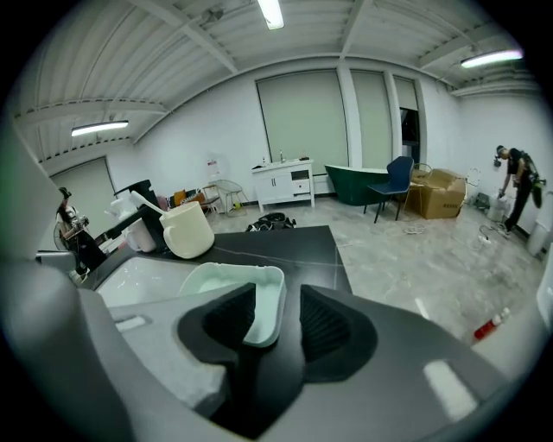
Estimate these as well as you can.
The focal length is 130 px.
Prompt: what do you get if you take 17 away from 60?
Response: 43

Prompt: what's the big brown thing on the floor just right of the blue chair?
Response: it's a cardboard box.

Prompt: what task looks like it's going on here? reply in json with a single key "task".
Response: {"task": "reaching for or handling the pale green tray on the counter"}

Prompt: Answer this for the image: the spot at pixel (x=298, y=175) closer to the camera than the spot at pixel (x=282, y=151)? Write 1 for yes and 0 for no.
Response: 1

Prompt: If I'm looking through this camera, how far away is the shallow pale green tray located at (x=224, y=280) in metres?
Response: Somewhere near 0.17 m.

Prompt: Please tell me the depth of the spot at pixel (x=179, y=266) as seen from the camera. Use metres.
Response: 0.22 m from the camera.

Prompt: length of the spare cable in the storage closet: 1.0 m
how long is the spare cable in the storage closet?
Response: 1.0 m

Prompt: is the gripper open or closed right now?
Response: it's open

